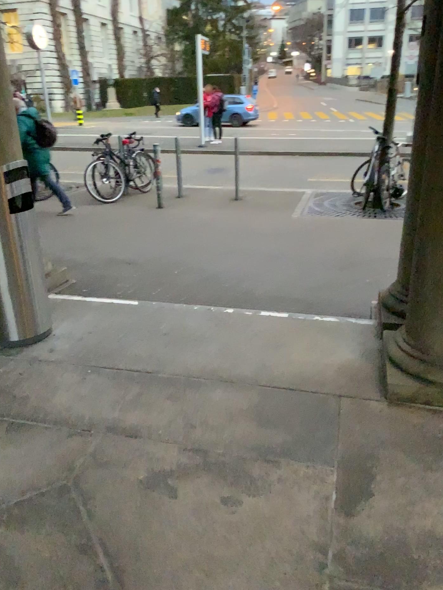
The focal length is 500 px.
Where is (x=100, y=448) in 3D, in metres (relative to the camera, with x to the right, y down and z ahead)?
(-0.50, 0.64, 2.10)

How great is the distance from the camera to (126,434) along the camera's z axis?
7.19 ft

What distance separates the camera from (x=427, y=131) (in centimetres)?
252

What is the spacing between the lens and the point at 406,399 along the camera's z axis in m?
2.35

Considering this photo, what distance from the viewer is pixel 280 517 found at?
5.74 feet

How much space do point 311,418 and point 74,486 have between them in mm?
1043

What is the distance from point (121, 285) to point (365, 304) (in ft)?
6.69

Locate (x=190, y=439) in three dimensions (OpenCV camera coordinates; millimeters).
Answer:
(-134, 617, 2158)

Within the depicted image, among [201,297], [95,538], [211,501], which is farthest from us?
[201,297]

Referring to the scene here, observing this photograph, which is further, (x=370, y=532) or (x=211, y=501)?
(x=211, y=501)

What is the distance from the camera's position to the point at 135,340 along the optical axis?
3065 mm

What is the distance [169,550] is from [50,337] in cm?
180

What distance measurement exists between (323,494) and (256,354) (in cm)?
111

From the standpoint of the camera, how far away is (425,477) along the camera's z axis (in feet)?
6.29

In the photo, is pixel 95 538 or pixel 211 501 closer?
pixel 95 538

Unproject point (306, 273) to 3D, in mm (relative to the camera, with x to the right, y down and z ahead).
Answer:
(778, -195, 4609)

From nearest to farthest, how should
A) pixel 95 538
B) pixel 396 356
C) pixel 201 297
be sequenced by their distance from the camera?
pixel 95 538
pixel 396 356
pixel 201 297

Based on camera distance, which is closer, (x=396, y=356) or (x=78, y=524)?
(x=78, y=524)

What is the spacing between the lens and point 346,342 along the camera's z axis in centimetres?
297

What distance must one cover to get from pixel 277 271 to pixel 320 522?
123 inches

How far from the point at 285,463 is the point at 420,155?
5.61 feet

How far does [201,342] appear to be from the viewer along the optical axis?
3.03 meters

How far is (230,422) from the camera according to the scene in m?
2.26
